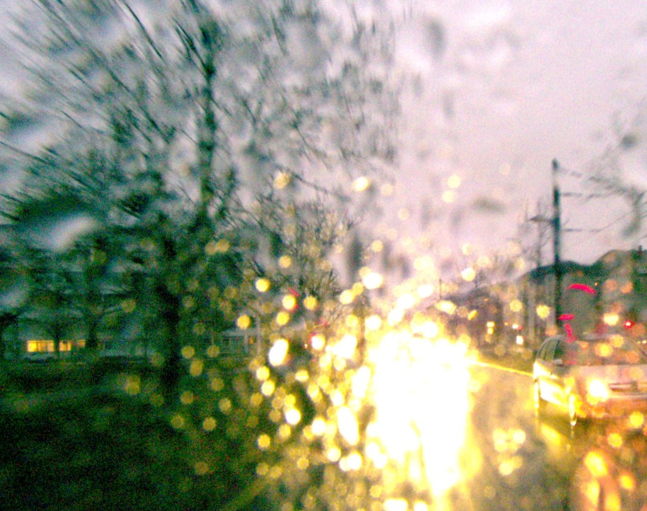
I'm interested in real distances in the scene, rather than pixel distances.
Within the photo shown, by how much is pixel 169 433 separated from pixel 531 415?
23.6ft

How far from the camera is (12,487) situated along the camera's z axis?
679cm

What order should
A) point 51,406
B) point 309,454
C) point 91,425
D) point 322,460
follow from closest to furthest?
point 322,460 < point 309,454 < point 91,425 < point 51,406

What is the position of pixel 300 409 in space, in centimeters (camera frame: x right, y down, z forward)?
(-47, 367, 1267)

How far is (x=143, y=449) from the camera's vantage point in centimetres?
869

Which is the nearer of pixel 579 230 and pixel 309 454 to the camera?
pixel 309 454

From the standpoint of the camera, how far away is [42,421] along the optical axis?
12.6 m

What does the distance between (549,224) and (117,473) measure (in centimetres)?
1776

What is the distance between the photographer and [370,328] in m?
46.0

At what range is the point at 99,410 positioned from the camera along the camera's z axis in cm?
1434

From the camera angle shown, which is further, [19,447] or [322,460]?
[19,447]

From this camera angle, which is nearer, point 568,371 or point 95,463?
point 95,463

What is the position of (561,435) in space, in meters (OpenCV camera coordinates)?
(4.13, 3.05, 8.31)

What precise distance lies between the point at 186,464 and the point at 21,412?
29.6 ft

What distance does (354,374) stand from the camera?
85.4ft

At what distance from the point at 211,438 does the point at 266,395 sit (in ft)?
24.3

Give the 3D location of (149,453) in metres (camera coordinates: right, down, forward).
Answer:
(-2.55, 3.01, 8.40)

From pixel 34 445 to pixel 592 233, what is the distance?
18.8 metres

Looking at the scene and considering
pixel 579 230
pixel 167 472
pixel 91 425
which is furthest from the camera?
pixel 579 230

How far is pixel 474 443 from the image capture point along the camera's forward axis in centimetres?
792

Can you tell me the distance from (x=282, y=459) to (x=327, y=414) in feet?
14.3

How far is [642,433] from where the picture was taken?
794cm

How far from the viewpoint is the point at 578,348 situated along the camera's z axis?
8787 millimetres
